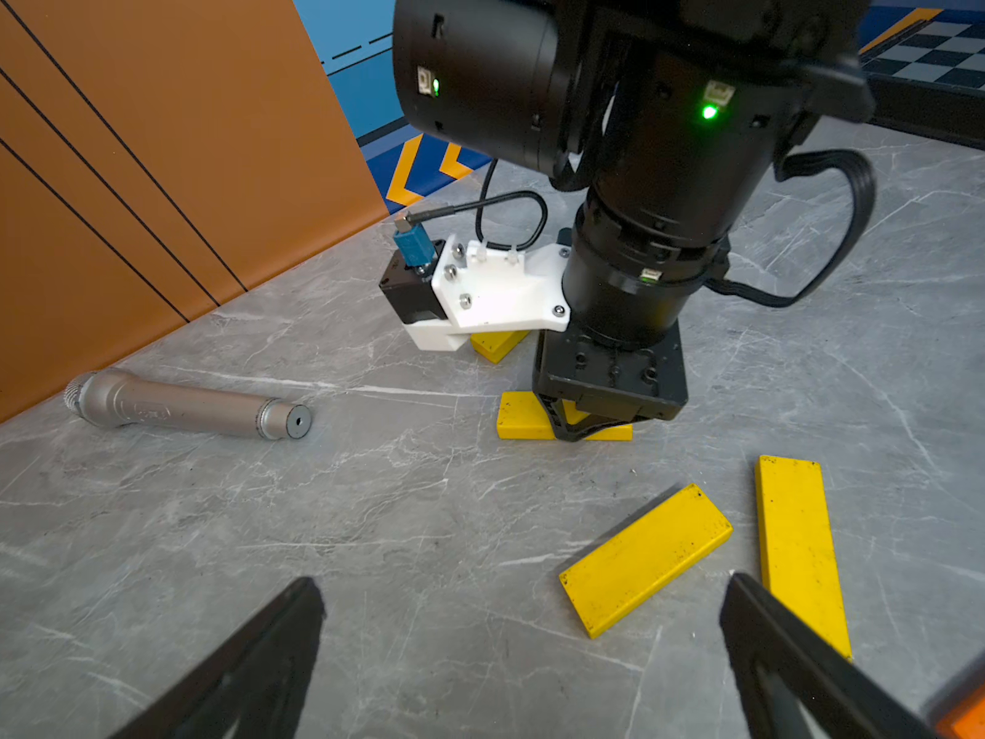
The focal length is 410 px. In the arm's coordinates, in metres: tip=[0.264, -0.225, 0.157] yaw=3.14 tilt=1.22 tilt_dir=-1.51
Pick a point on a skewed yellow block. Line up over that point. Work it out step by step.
Skewed yellow block: pixel (494, 345)
Where the gripper would land: (575, 686)
Error right in the image ≈ -0.046 m
Error up in the image ≈ 0.207 m
Image right, in the arm's axes = (cos(yaw), sin(yaw)) = (cos(3.14), sin(3.14)) = (-1.000, 0.002)
Image up, in the arm's axes = (-sin(yaw), cos(yaw)) = (-0.002, -1.000)
Move = error right · image right + error up · image up = -0.046 · (-1.000, 0.002) + 0.207 · (-0.002, -1.000) = (0.046, -0.207) m
Target = tip + move = (0.264, -0.225) + (0.046, -0.207) = (0.310, -0.432) m
Distance to move = √(0.046² + (-0.207)²) = 0.212 m
Lined up already (within 0.02 m)? 0.212 ≥ 0.02, so no
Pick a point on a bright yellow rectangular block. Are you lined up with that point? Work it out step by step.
Bright yellow rectangular block: pixel (682, 529)
Where the gripper would land: (575, 686)
Error right in the image ≈ 0.064 m
Error up in the image ≈ 0.060 m
Image right, in the arm's axes = (cos(yaw), sin(yaw)) = (cos(3.14), sin(3.14)) = (-1.000, 0.002)
Image up, in the arm's axes = (-sin(yaw), cos(yaw)) = (-0.002, -1.000)
Move = error right · image right + error up · image up = 0.064 · (-1.000, 0.002) + 0.060 · (-0.002, -1.000) = (-0.064, -0.060) m
Target = tip + move = (0.264, -0.225) + (-0.064, -0.060) = (0.200, -0.285) m
Distance to move = √((-0.064)² + (-0.060)²) = 0.088 m
Lined up (within 0.02 m)? 0.088 ≥ 0.02, so no
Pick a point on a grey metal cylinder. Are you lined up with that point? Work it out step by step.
Grey metal cylinder: pixel (112, 396)
Where the gripper would land: (575, 686)
Error right in the image ≈ -0.373 m
Error up in the image ≈ 0.190 m
Image right, in the arm's axes = (cos(yaw), sin(yaw)) = (cos(3.14), sin(3.14)) = (-1.000, 0.002)
Image up, in the arm's axes = (-sin(yaw), cos(yaw)) = (-0.002, -1.000)
Move = error right · image right + error up · image up = -0.373 · (-1.000, 0.002) + 0.190 · (-0.002, -1.000) = (0.373, -0.191) m
Target = tip + move = (0.264, -0.225) + (0.373, -0.191) = (0.637, -0.416) m
Distance to move = √(0.373² + (-0.191)²) = 0.419 m
Lined up (within 0.02 m)? 0.419 ≥ 0.02, so no
